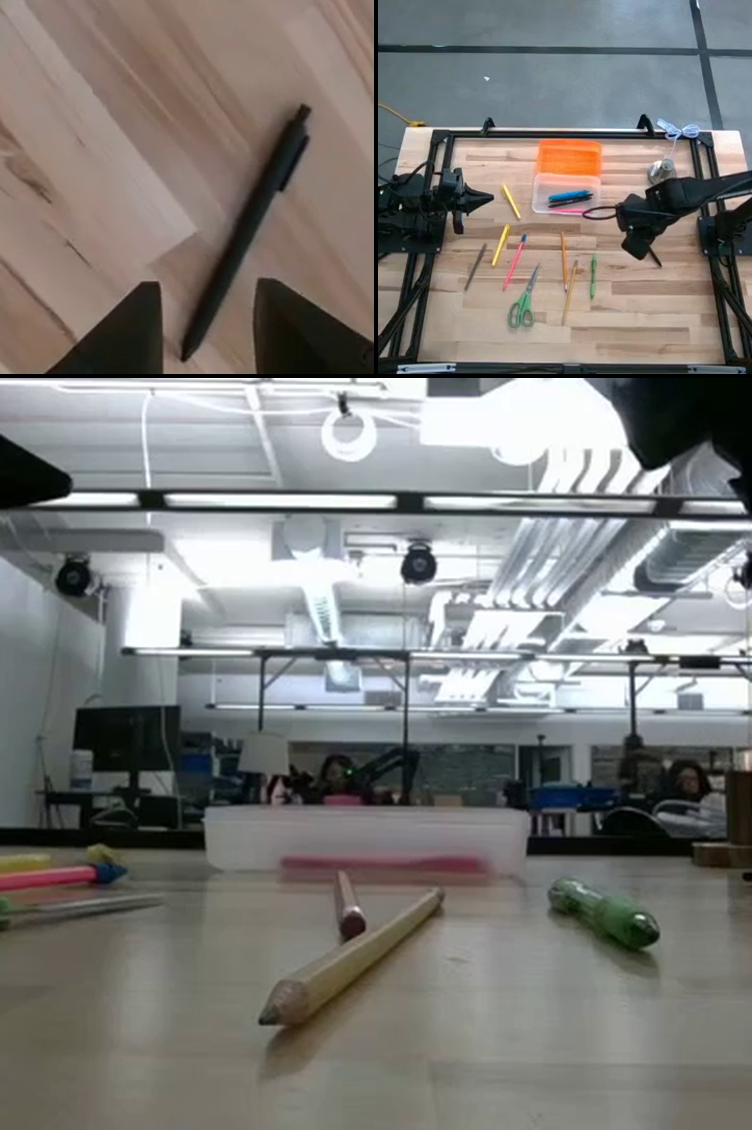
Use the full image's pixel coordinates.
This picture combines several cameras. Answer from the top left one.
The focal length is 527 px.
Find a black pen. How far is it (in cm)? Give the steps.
Position in the image: (246, 235)
Endpoints: (180, 358), (310, 108)
Size in pixels = √((310 − 180)² + (358 − 108)²) = 282 px
Real size ≈ 14.2 cm
Distance from the camera = focal length × real size / size in pixels = 527 × 14.2 / 282 = 26.5 cm
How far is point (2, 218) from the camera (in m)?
0.265
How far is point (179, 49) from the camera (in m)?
0.242
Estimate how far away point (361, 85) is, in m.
0.244
